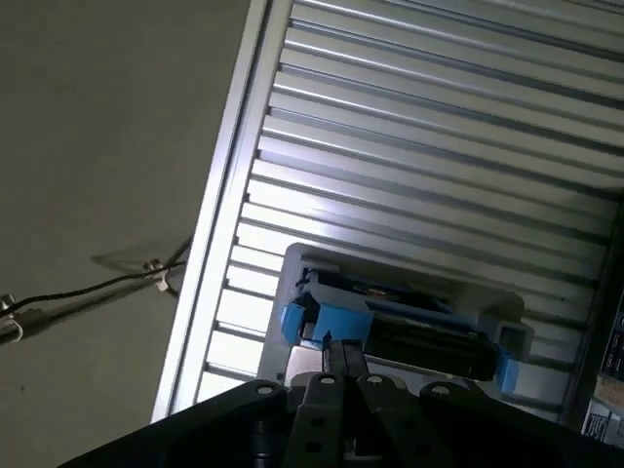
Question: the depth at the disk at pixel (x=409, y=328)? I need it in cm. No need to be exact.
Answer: Its depth is about 19 cm.

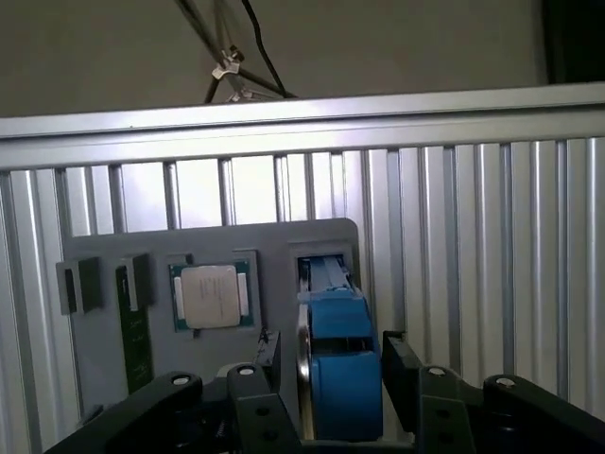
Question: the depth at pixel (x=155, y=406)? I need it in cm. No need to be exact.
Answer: Its depth is about 8 cm.

